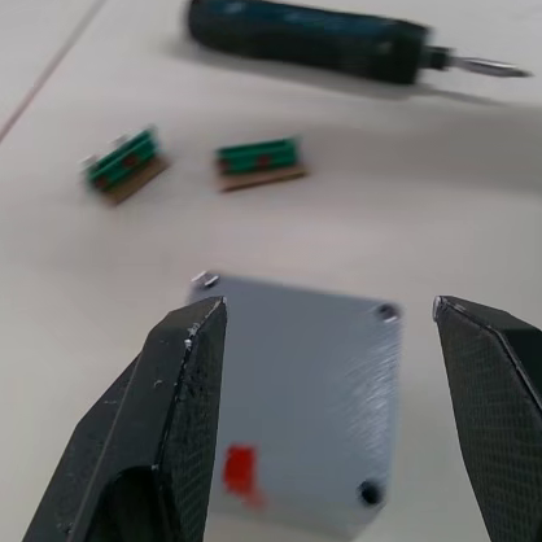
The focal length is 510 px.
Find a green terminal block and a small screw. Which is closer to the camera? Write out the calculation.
Green terminal block: at (129, 169), depth ~ 28.3 cm
Small screw: at (388, 311), depth ~ 18.0 cm
Compare the depths: 18.0 < 28.3
Closer: small screw
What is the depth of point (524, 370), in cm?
6.7
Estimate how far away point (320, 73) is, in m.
0.35
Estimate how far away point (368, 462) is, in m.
0.15
